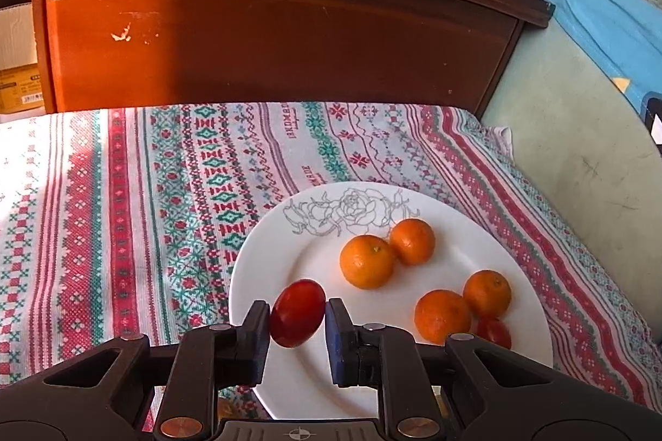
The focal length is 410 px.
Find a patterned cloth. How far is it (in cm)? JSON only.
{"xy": [18, 245], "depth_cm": 20.4}
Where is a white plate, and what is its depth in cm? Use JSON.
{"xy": [298, 240], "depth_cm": 24.5}
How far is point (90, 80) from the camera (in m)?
0.28
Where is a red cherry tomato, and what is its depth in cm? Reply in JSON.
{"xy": [298, 311], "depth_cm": 13.9}
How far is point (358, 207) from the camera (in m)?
0.28
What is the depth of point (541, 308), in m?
0.24
